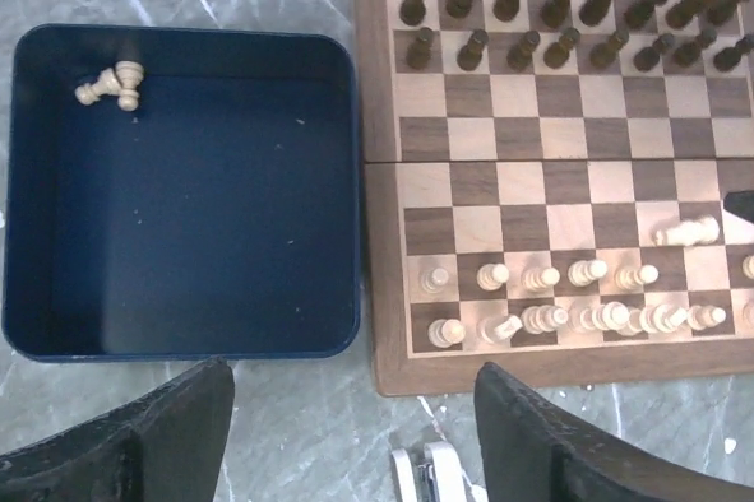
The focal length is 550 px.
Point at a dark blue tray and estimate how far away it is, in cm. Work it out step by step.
Location: (183, 237)
Edge pixels: (180, 357), (184, 30)
Apparent size = √((184 - 180)² + (357 - 30)²) = 327 px
Actual size ≈ 19.1 cm
Depth = focal length · actual size / apparent size = 550 · 19.1 / 327 = 32.1 cm
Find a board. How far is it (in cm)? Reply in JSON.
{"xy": [536, 166], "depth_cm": 35.3}
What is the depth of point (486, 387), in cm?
12.7
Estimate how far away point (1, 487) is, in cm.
6.4
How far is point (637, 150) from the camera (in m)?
0.36
